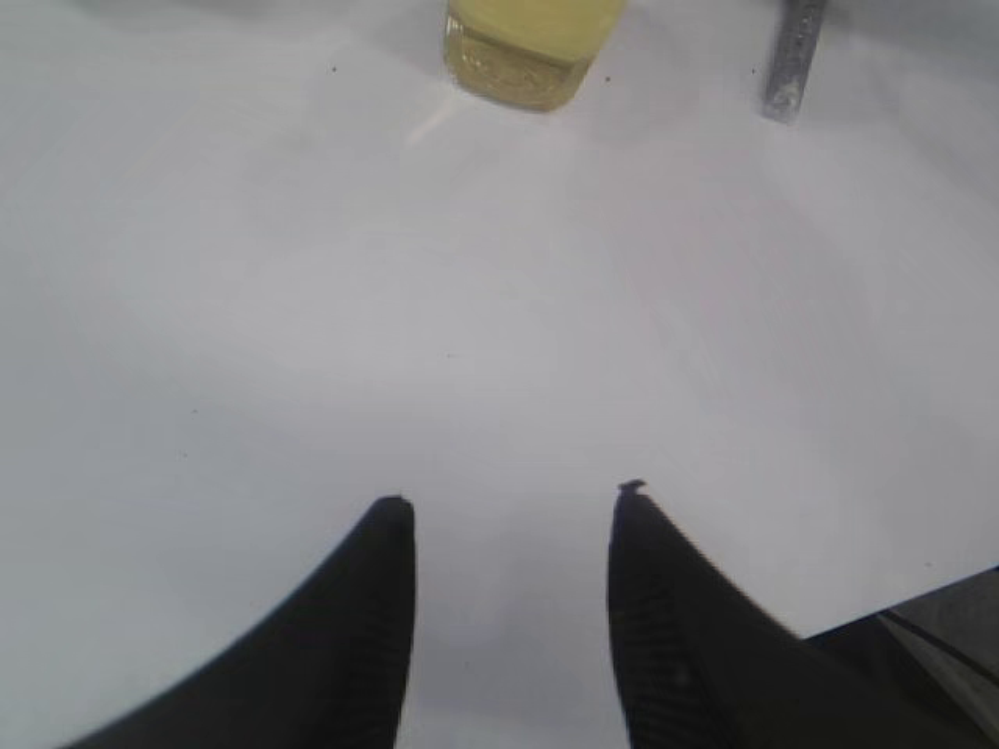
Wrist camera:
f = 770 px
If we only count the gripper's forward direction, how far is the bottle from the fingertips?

Something like 208 mm.

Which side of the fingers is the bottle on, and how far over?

About 5 mm right.

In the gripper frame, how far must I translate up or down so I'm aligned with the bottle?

About 73 mm up.

